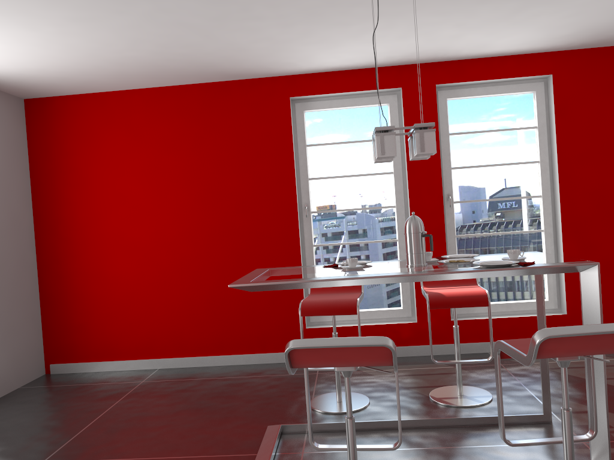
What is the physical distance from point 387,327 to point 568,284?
5.32 feet

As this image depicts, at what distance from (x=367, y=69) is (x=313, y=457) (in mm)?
3298

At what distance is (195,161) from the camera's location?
4878mm

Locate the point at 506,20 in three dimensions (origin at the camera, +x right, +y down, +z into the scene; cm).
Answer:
(142, -149, 378)

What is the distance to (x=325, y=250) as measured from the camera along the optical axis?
4934mm

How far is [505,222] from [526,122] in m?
0.92

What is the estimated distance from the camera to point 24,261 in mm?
4832

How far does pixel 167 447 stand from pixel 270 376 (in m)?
1.41

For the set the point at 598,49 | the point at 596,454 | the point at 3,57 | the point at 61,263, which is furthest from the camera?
the point at 61,263

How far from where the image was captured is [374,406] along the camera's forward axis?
140 inches

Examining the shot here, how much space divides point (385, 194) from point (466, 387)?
187cm

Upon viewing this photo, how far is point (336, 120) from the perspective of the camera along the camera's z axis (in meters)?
4.90

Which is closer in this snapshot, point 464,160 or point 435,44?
point 435,44

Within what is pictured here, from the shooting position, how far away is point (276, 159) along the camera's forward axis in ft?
15.8

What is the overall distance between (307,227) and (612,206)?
2.67 m

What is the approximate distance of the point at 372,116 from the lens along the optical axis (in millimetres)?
4874

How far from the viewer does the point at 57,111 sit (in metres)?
4.96

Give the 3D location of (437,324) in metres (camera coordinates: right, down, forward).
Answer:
(1.17, 0.84, 4.75)

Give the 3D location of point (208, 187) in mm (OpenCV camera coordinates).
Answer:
(-899, -388, 4876)

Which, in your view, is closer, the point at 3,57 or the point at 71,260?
the point at 3,57

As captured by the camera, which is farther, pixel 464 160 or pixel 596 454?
pixel 464 160

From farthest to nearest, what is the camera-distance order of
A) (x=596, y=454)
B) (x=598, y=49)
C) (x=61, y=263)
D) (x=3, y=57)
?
(x=61, y=263) → (x=598, y=49) → (x=3, y=57) → (x=596, y=454)

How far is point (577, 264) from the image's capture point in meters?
2.40
